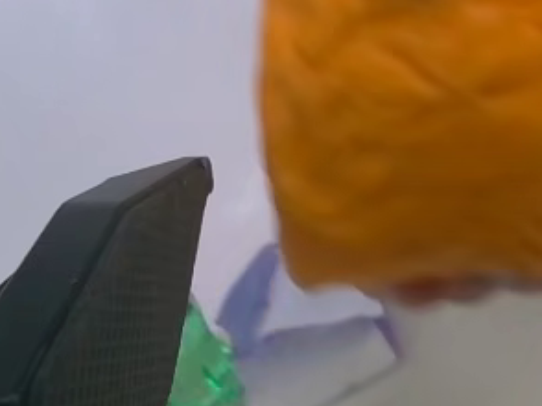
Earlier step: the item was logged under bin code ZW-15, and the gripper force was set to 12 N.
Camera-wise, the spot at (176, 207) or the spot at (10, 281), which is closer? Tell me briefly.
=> Looks like the spot at (10, 281).
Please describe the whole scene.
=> A dark gripper finger reaches in from the left, and a blurry, wrinkled orange item fills much of the upper right. Below them are a shiny green item and some purple and white material, against a pale background.
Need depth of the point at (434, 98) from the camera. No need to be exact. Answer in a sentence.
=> Its depth is about 97 mm.
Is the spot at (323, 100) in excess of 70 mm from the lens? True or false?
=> True.
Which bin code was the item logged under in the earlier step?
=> The item was logged under bin code ZW-15.
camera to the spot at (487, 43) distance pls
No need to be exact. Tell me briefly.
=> Roughly 94 mm.
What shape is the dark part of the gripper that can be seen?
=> It is a wedge-like block with flat sides and angled edges.
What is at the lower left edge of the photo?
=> It is a dark gripper finger with a ridged or textured face.
